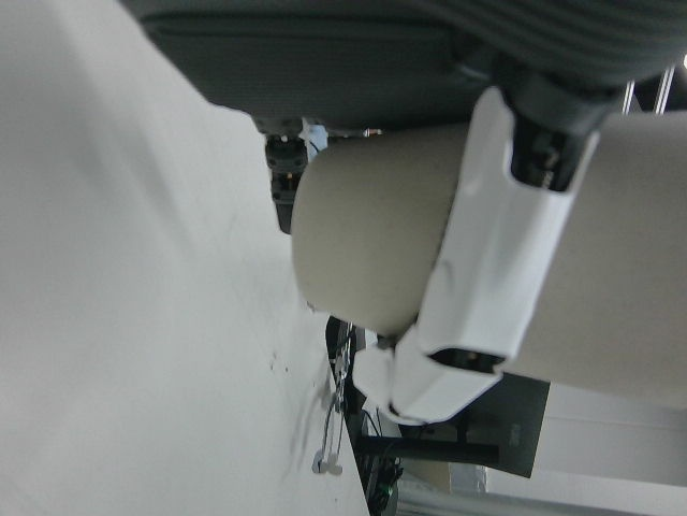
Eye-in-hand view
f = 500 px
Q: I'm wondering how far the surface at x=531, y=22 is from the surface at x=17, y=108.
A: Roughly 25.3 centimeters.
Q: I wonder if the surface at x=17, y=108 is further away from the camera than the surface at x=472, y=20.
A: yes
Q: The surface at x=483, y=126 is how far from the camera?
A: It's 7.9 centimeters away.
